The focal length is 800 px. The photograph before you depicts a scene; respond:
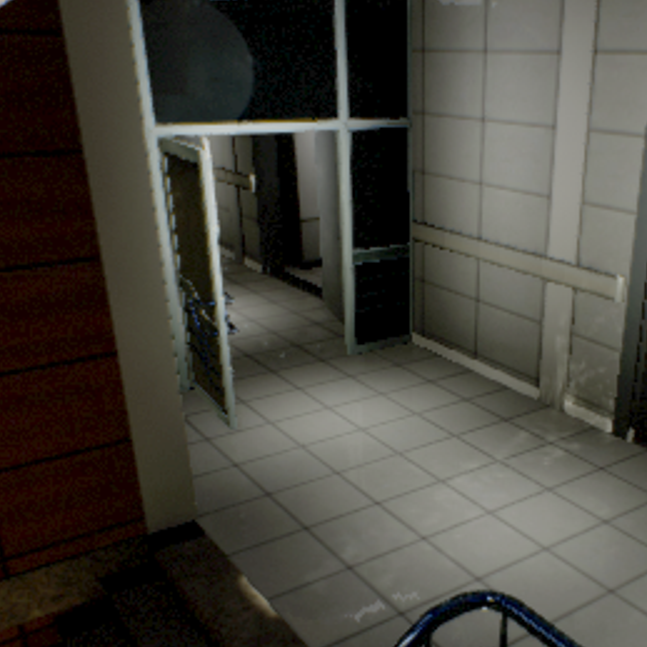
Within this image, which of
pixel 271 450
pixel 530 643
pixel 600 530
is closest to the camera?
pixel 530 643

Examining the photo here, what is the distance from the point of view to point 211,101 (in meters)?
6.47

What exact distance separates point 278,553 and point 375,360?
125 inches

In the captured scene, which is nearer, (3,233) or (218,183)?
(3,233)

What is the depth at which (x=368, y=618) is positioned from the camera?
384cm

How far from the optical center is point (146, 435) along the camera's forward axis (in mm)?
4611

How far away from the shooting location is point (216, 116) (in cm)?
651

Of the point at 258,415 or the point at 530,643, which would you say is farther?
the point at 258,415

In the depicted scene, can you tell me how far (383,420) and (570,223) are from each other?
79.9 inches

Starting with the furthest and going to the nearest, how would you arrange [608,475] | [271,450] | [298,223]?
[298,223] > [271,450] > [608,475]

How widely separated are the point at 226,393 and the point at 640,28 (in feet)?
12.2

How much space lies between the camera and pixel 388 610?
3.88 meters

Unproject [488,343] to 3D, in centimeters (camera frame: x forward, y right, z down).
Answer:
(686, 146, 20)

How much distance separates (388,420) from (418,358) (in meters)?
1.44

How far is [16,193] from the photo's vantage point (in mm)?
4079

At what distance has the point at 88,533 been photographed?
4611 millimetres

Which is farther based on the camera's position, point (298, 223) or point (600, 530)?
point (298, 223)

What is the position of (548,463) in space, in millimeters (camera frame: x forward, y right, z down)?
(5292, 1569, 983)

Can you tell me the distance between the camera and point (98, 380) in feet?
14.6

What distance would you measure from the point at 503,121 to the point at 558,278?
1301 mm

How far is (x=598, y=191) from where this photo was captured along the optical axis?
551 cm

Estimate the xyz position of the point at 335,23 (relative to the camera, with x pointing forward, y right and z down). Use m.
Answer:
(6.78, 0.17, -2.31)

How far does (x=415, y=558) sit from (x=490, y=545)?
1.47 feet
